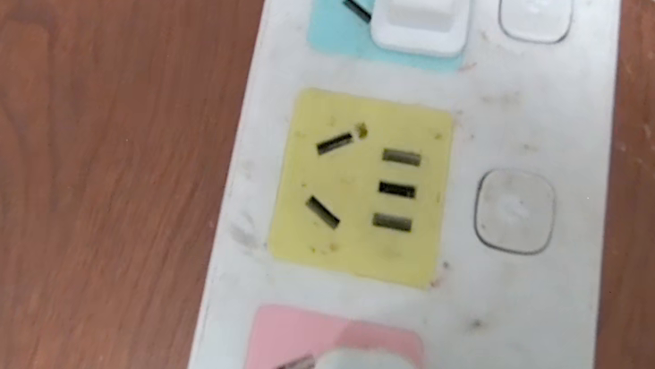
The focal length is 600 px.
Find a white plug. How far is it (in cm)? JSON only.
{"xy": [422, 2], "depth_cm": 12.4}
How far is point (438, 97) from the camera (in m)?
0.13
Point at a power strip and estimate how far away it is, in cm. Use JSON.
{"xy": [393, 151], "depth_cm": 12.8}
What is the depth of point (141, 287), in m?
0.15
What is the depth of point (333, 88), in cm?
13.2
